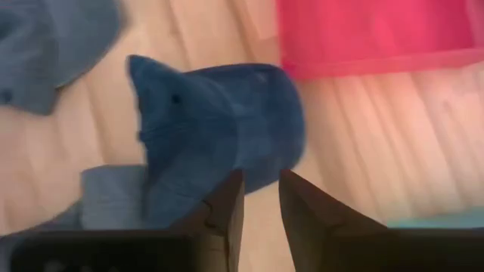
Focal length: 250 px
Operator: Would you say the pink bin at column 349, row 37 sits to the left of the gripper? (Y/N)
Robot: N
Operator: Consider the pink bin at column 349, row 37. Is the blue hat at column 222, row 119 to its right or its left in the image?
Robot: left
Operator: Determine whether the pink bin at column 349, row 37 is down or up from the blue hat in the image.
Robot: up
